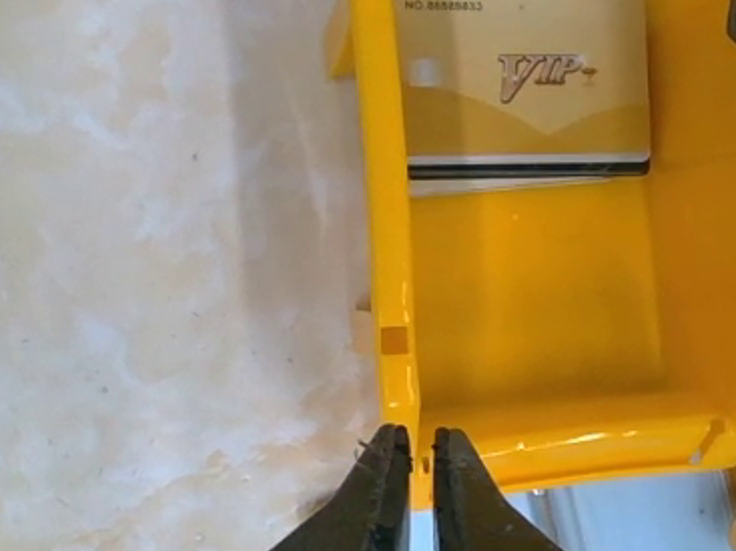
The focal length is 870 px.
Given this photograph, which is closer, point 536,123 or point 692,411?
point 692,411

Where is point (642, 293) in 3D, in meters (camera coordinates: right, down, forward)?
(0.098, 0.007, 0.304)

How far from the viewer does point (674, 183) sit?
11.11 inches

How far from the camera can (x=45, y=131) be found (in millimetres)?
284

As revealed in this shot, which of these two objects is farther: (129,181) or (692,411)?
(129,181)

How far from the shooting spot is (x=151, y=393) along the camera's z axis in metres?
0.284

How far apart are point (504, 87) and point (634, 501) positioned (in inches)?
5.85

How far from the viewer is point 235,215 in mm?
290

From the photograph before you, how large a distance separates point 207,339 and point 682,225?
161mm

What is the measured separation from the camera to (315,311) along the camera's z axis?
29.2cm

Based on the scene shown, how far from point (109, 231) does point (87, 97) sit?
43 mm

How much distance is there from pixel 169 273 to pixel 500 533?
0.209m

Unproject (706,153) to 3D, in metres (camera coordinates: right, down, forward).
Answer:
(0.104, -0.037, 0.261)

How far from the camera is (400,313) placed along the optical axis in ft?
0.707

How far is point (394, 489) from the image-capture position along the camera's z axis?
0.367ft

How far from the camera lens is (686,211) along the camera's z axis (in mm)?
276

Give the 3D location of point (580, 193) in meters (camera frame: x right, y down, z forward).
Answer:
(0.075, -0.028, 0.302)

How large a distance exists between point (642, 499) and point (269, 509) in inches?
5.10

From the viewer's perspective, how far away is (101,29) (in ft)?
0.944

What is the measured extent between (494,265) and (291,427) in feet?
0.289
